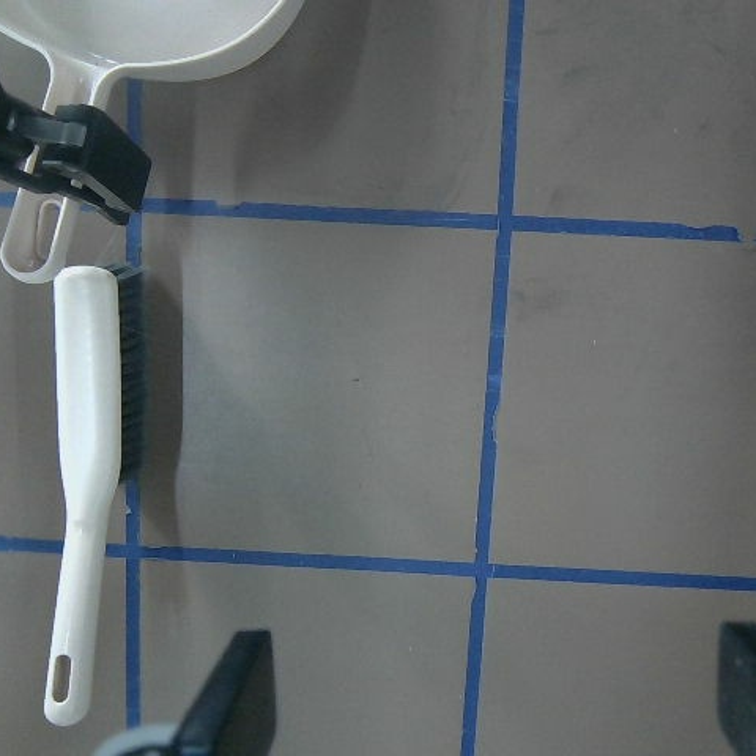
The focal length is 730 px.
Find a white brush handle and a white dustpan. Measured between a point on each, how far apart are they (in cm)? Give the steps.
White brush handle: pixel (85, 300), depth: about 43.0 cm
White dustpan: pixel (93, 43), depth: about 46.4 cm
Difference across the image: about 16.9 cm
Depth difference = 46.4 - 43.0 = 3.4 cm
Total distance = sqrt(difference across the image^2 + depth difference^2) = sqrt(16.9^2 + 3.4^2) = 17.2 cm
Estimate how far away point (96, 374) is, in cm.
43.9
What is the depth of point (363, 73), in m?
0.466
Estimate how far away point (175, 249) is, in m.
0.483
